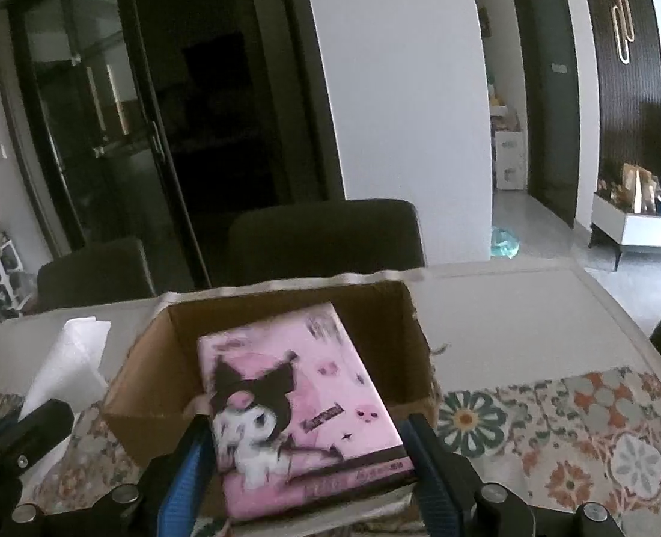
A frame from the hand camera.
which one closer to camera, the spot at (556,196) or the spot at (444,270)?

the spot at (444,270)

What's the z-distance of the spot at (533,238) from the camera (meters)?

2.4 m

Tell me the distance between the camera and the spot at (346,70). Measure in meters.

1.2 m

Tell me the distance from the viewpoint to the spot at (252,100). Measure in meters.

1.4 m

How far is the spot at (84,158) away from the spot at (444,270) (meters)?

1.7 m

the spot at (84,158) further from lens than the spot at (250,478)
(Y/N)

Y

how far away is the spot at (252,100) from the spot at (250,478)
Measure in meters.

1.6 m

